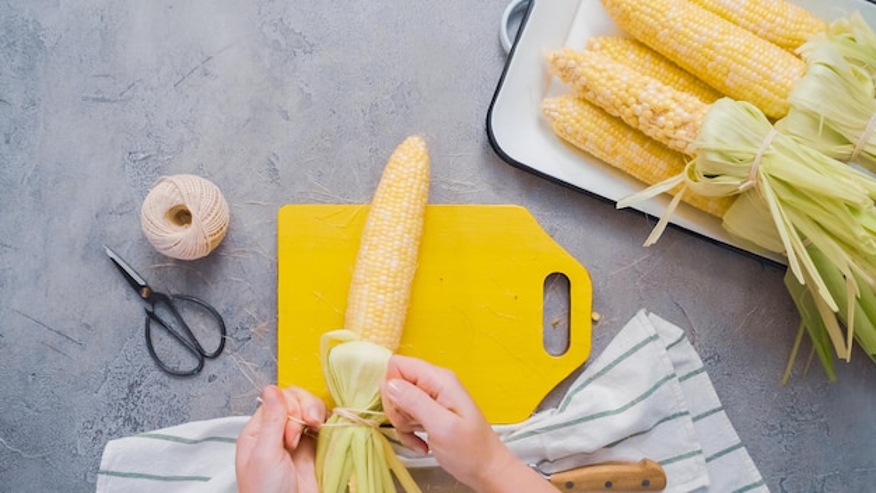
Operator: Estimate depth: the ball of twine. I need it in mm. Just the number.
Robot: 1082
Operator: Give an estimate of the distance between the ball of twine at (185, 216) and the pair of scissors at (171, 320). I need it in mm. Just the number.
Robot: 92
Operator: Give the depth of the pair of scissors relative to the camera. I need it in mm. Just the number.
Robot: 1088
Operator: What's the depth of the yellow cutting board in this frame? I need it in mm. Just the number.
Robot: 1084
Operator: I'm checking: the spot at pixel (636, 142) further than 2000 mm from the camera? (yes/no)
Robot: No.
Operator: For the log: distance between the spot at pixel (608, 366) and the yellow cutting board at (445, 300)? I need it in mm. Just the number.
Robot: 155
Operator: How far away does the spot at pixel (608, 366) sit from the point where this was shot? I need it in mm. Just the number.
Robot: 1090
